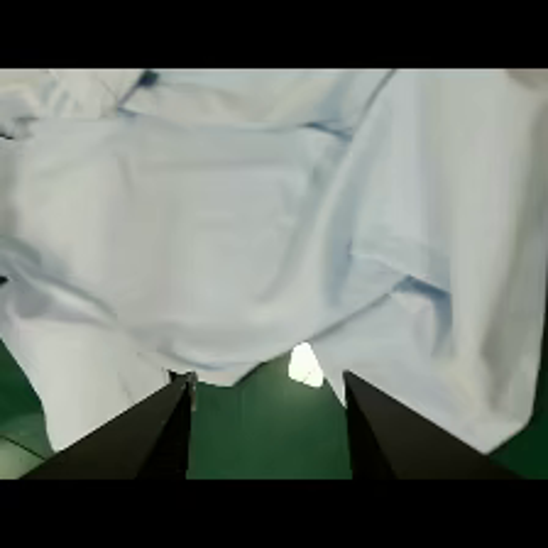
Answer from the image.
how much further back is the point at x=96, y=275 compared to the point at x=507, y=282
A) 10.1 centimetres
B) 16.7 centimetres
B
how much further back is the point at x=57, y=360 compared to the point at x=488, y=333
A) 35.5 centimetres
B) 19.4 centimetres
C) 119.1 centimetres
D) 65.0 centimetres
B
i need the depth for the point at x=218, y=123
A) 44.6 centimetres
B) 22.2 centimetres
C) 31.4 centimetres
A
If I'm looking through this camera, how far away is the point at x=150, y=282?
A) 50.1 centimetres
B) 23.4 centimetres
A
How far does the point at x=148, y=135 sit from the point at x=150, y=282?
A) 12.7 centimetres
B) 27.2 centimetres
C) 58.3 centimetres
A
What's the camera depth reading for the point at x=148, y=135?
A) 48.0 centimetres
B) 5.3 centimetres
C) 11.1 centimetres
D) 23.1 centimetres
A
